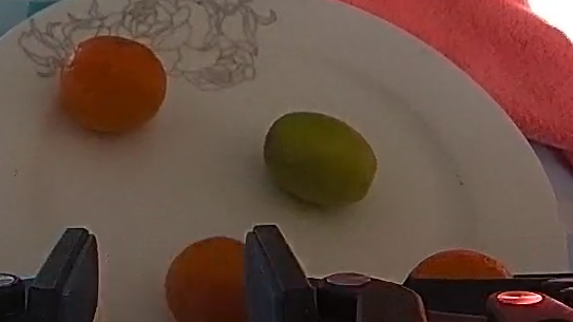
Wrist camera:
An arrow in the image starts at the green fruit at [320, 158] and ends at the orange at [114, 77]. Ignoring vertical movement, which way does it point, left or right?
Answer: left
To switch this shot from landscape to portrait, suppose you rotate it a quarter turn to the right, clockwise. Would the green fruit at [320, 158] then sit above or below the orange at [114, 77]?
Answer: below
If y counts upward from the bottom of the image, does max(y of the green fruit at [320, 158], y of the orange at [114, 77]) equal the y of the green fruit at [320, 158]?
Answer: no
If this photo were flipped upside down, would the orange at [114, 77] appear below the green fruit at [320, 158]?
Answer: yes
